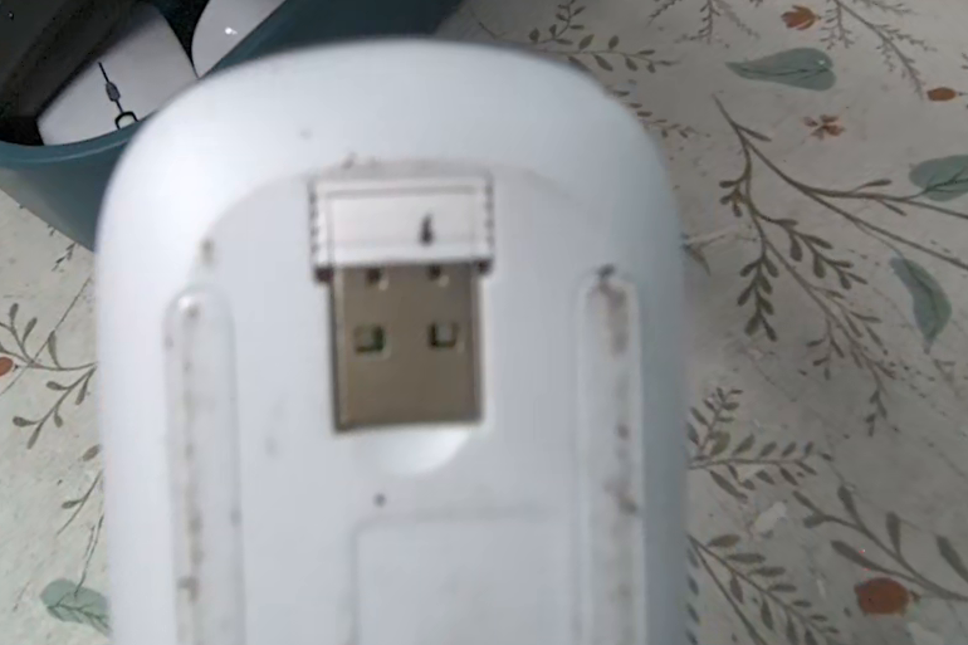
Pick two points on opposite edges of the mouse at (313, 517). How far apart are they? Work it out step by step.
Real size ≈ 4.7 cm
Endpoints: (104, 523), (683, 508)
Apparent size = √((683 − 104)² + (523 − 508)²) = 579 px
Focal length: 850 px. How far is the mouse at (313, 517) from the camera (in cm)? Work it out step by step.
Depth = focal length × real size ÷ apparent size = 850 × 4.7 ÷ 579 = 6.9 cm
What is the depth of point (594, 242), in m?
0.068
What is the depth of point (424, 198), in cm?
6.7
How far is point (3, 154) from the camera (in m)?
0.230
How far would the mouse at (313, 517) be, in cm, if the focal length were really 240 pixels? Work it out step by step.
Depth = focal length × real size ÷ apparent size = 240 × 4.7 ÷ 579 = 1.9 cm
